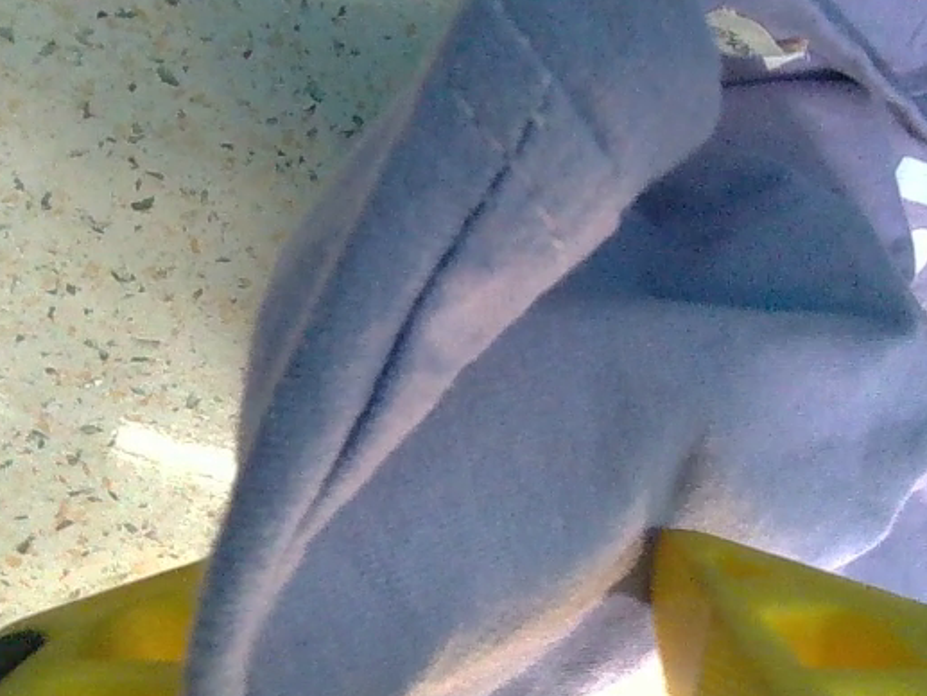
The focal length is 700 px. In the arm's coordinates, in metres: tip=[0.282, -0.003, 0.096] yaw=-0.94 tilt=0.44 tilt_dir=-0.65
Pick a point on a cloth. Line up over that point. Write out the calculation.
Cloth: pixel (447, 454)
Going straight down, the gripper lands at: (498, 565)
Offset right in the image ≈ -0.007 m
Offset up in the image ≈ 0.019 m
Image right, in the arm's axes = (cos(yaw), sin(yaw)) = (cos(-0.94), sin(-0.94)) = (0.590, -0.808)
Image up, in the arm's axes = (-sin(yaw), cos(yaw)) = (0.808, 0.590)
Move = offset right × image right + offset up × image up = -0.007 × (0.590, -0.808) + 0.019 × (0.808, 0.590) = (0.011, 0.017) m
Target = tip + move = (0.282, -0.003) + (0.011, 0.017) = (0.293, 0.014) m
Length of the move = √(0.011² + 0.017²) = 0.02025 m
Lined up before moving (within 0.02 m)? 0.02025 ≥ 0.02, so no
